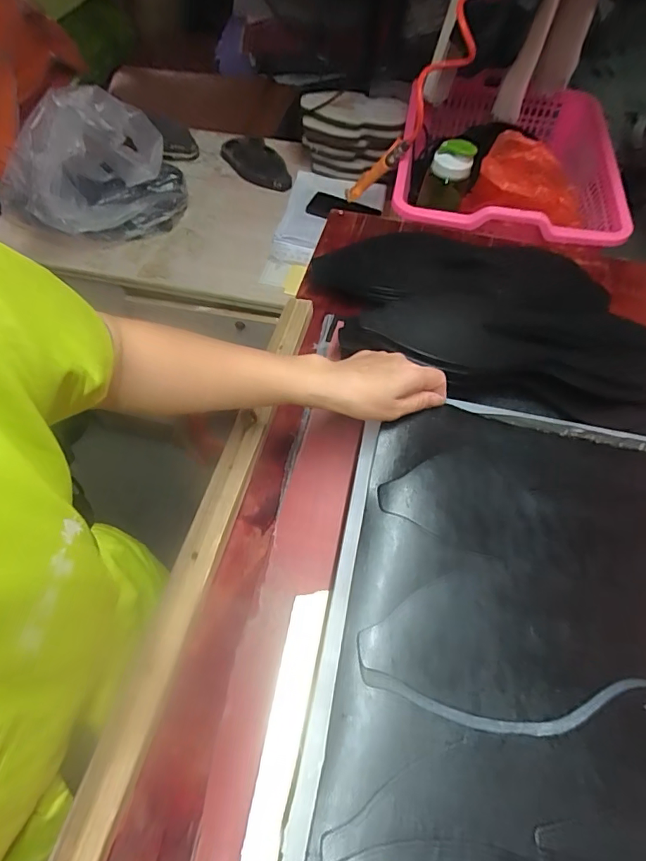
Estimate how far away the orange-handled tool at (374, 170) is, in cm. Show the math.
Edges: (407, 141), (348, 201)
Actual span across the line of sight ≈ 16.2 cm
Apparent span = √((407 - 348)² + (201 - 141)²) = 84 px
Focal length ≈ 480 px
Depth = focal length · actual span / apparent span = 480 · 16.2 / 84 = 92.6 cm
